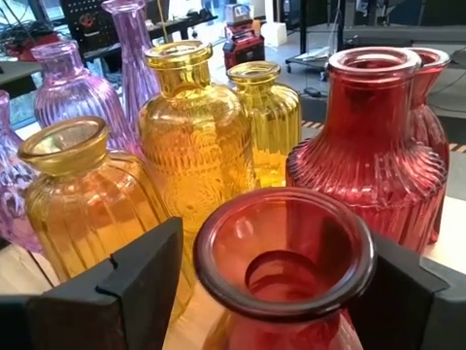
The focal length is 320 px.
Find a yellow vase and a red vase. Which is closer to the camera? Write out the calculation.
Yellow vase: pixel (93, 200), depth: about 12.7 cm
Red vase: pixel (285, 251), depth: about 9.5 cm
Compare the depths: 9.5 < 12.7
Closer to the camera: red vase
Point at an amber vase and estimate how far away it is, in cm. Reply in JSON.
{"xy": [193, 120], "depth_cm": 15.9}
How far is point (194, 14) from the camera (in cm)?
279.6
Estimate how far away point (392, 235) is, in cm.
11.0
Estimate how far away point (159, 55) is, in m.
0.155
